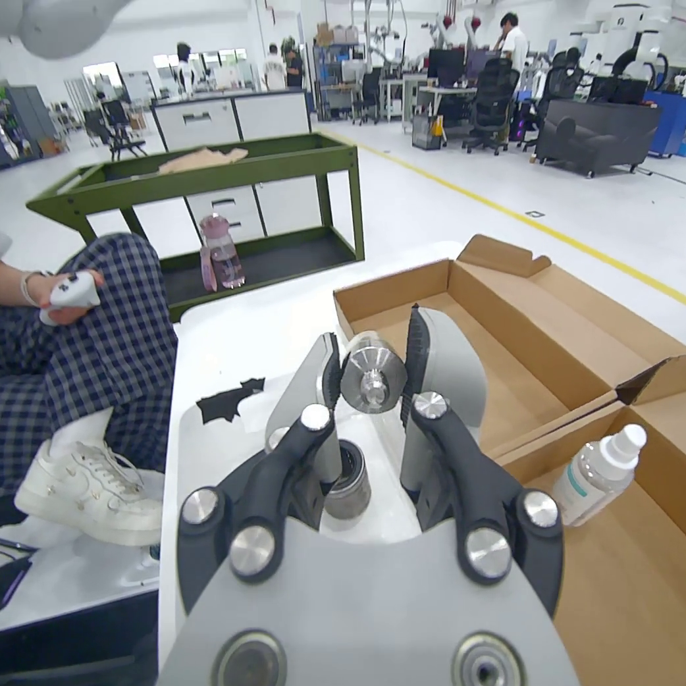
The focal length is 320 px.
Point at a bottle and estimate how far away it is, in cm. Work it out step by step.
Position in the image: (601, 471)
Opposite edges: (581, 448), (618, 494)
Size in pixels = √((618 - 581)² + (494 - 448)²) = 59 px
Physical size ≈ 4.1 cm
Depth = focal length · physical size / size in pixels = 320 · 4.1 / 59 = 22.2 cm
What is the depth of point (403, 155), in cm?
420.4
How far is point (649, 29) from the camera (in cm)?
272.1
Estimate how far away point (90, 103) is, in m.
4.77
